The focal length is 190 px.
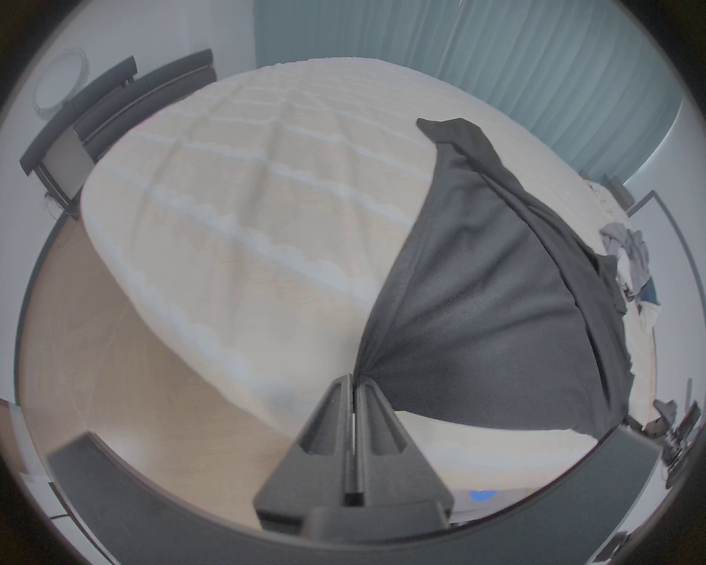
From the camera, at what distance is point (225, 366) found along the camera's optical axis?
0.097 metres

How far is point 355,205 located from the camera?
0.148 meters

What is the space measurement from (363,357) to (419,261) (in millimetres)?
73

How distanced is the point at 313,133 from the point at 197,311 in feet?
0.710

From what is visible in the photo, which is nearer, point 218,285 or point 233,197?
point 218,285

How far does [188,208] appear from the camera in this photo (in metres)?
0.124

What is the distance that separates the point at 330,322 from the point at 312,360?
24mm

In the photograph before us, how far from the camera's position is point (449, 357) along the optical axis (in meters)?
0.112

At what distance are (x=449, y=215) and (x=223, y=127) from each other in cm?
29.8

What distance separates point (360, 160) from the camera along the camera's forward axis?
0.175 meters

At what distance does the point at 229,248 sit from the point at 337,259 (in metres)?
0.076

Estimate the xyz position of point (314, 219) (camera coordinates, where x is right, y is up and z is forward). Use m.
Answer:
(-0.029, 0.048, 0.138)

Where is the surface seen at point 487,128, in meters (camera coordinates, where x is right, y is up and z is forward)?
(0.350, 0.401, 0.344)

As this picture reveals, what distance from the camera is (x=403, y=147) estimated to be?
20.0cm

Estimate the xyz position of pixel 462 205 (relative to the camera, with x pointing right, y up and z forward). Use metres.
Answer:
(0.103, 0.073, 0.156)

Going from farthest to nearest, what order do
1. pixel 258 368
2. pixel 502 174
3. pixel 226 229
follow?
pixel 502 174 → pixel 226 229 → pixel 258 368

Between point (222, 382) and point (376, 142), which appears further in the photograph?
point (376, 142)

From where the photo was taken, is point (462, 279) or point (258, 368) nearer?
point (258, 368)

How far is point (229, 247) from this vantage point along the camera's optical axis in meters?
0.118

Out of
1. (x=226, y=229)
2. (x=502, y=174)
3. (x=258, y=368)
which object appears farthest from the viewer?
(x=502, y=174)

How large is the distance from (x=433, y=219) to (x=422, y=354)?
0.104 m

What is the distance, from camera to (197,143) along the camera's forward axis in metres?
0.159

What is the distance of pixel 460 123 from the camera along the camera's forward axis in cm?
20.4
